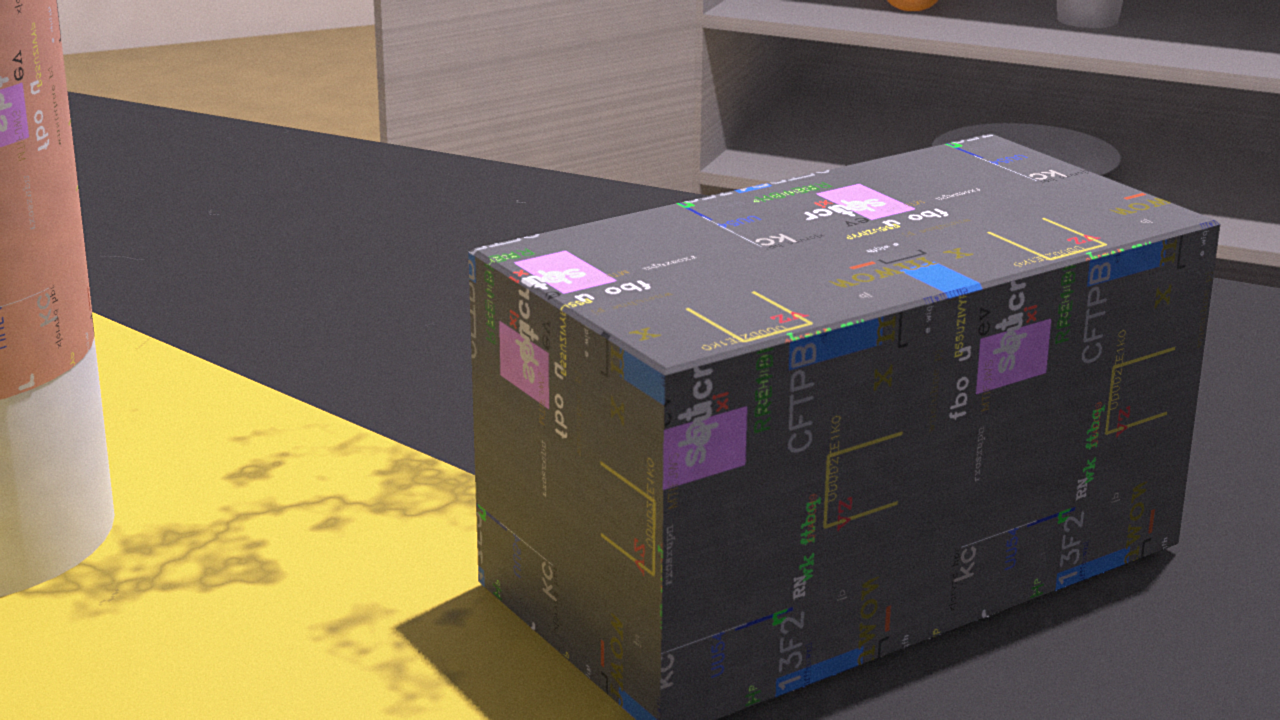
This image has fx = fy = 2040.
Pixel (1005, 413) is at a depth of 364 mm.
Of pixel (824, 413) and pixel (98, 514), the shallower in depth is pixel (824, 413).
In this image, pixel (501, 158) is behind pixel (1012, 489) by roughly 1553 mm.
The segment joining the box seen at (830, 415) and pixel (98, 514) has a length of 154 mm.
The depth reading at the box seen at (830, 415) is 339 mm.
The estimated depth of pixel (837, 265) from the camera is 356 mm.
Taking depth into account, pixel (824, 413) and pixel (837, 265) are 31 mm apart.
